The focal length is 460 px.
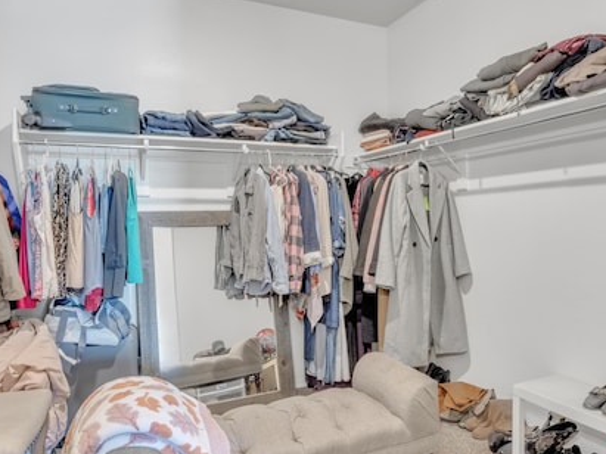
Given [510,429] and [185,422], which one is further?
[510,429]

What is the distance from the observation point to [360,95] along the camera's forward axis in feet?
11.5

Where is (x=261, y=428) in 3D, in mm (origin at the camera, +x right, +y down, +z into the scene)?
(-151, 744, 1702)

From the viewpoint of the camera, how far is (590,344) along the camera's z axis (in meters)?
2.11

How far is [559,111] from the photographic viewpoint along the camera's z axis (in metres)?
1.98

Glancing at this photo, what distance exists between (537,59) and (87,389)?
2948mm

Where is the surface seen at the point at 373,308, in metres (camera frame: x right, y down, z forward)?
(0.46, 0.53, 2.98)

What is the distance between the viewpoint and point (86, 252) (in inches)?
95.6

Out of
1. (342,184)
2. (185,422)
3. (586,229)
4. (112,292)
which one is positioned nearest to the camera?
(185,422)

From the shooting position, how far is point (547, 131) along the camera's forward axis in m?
2.26

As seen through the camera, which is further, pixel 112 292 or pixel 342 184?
pixel 342 184

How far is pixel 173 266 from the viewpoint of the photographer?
280cm

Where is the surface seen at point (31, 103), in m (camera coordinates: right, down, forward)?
(-1.39, -0.63, 2.38)

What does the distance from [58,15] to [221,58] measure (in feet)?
3.16

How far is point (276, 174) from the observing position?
9.43ft

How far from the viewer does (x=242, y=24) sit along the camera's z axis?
10.3 feet

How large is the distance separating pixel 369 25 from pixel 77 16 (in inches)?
79.9

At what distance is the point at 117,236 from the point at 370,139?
1801 mm

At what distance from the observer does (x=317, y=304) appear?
9.48 ft

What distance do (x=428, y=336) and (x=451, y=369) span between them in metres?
0.45

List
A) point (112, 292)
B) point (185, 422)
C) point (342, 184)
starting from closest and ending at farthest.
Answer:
point (185, 422) < point (112, 292) < point (342, 184)

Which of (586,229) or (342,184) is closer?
(586,229)

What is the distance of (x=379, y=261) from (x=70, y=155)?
6.25 ft
